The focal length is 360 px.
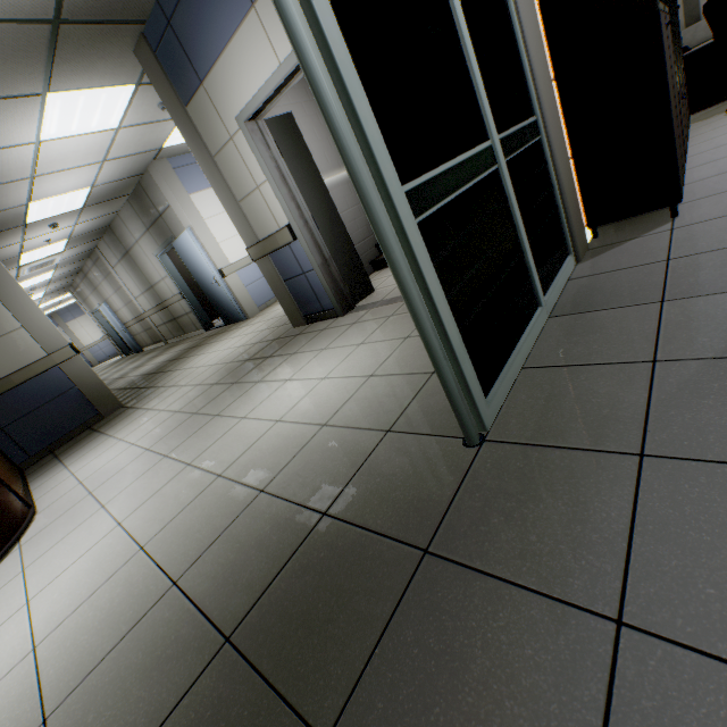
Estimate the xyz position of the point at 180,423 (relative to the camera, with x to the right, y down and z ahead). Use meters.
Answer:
(-1.76, 0.57, 3.50)

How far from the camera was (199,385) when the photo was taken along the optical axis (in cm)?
450

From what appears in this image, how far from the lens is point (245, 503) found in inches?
70.9

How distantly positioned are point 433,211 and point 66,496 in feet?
12.3

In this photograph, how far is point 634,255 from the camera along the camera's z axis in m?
2.22

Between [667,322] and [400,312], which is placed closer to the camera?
[667,322]

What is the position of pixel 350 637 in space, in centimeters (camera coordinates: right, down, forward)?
(-4, 76, 100)

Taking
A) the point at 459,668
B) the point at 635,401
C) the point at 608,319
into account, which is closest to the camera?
the point at 459,668

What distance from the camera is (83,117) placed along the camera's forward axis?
14.3ft

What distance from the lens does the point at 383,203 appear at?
1.14 m

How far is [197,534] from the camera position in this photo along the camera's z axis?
5.79 feet

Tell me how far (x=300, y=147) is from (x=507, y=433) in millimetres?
3749

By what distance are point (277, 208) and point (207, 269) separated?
164 inches

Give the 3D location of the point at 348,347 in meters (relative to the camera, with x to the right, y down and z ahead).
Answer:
(-0.13, -0.14, 3.18)

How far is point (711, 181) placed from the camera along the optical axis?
2691 mm

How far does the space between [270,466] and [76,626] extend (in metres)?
1.02

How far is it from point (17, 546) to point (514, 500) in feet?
11.4

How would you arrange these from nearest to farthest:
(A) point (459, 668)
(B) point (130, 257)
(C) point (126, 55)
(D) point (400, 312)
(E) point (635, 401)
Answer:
(A) point (459, 668)
(E) point (635, 401)
(D) point (400, 312)
(C) point (126, 55)
(B) point (130, 257)

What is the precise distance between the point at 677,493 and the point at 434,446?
0.78 meters

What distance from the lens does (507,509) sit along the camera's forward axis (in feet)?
3.69

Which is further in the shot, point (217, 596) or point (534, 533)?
point (217, 596)

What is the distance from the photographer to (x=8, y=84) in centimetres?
333
